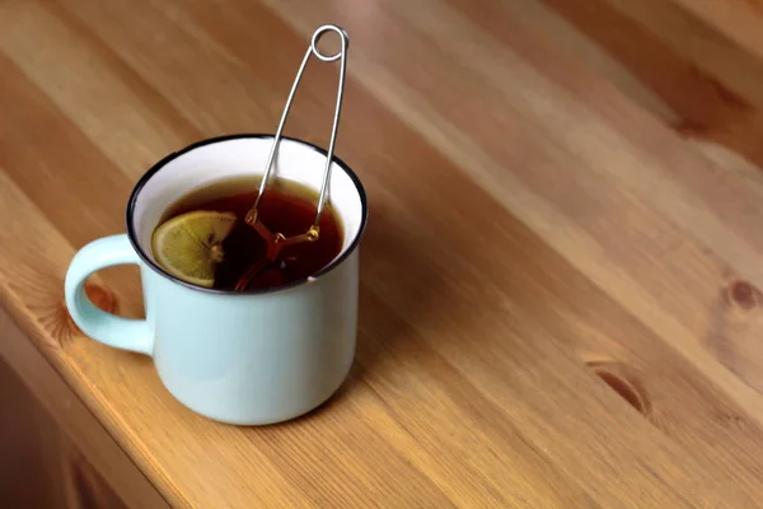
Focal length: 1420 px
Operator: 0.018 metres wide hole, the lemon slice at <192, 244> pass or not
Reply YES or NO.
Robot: NO
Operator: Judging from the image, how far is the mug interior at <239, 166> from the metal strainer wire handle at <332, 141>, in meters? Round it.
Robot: 0.05 metres
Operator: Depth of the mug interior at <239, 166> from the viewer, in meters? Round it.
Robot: 0.54 metres
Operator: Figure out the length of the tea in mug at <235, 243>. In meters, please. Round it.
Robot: 0.07 metres
